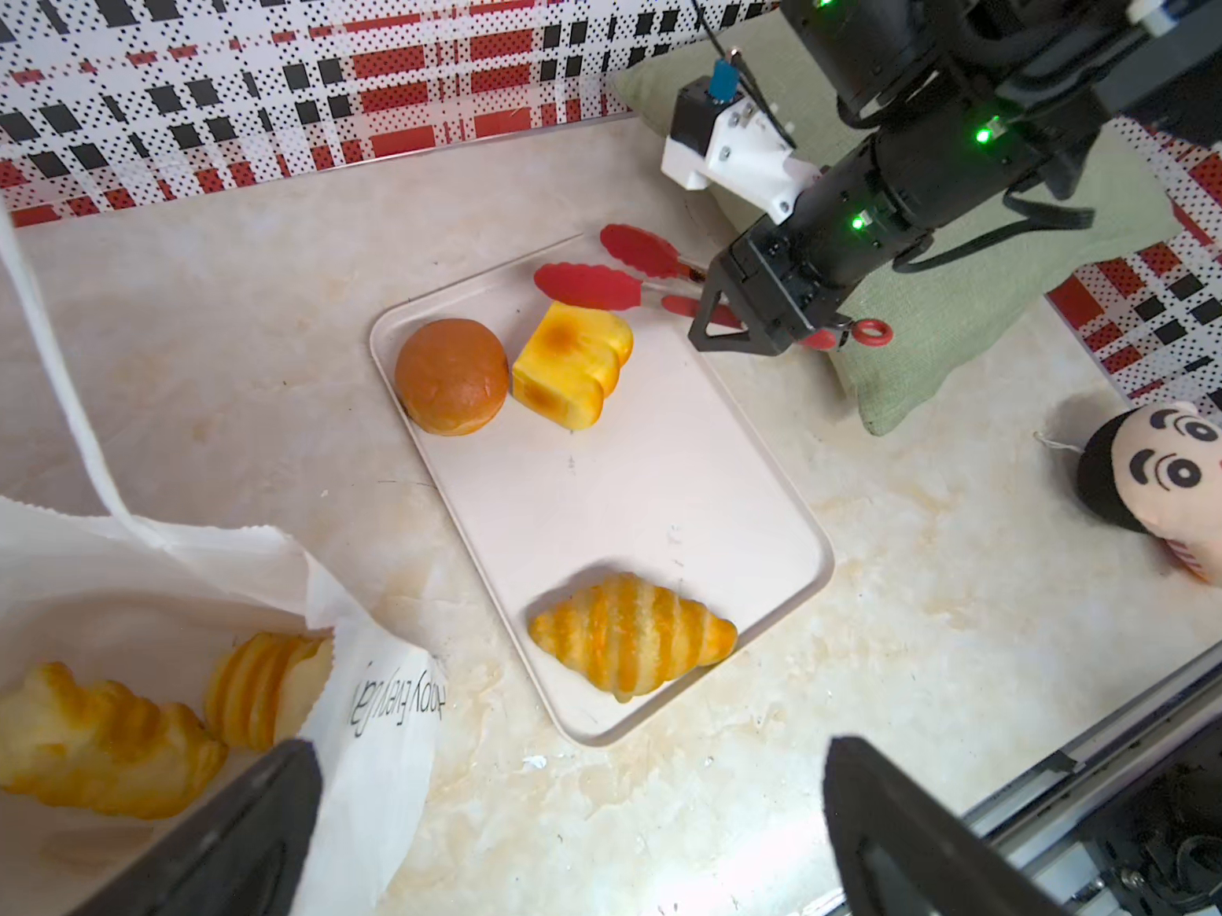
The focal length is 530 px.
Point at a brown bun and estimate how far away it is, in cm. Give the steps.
Position in the image: (451, 362)
Edge pixels: (437, 320), (466, 433)
Apparent span = sqrt((466 - 437)^2 + (433 - 320)^2) = 117 px
Actual span ≈ 9.2 cm
Depth = focal length * actual span / apparent span = 530 * 9.2 / 117 = 41.7 cm
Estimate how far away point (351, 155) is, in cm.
57.0
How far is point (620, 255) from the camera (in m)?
0.492
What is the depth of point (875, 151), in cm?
24.9
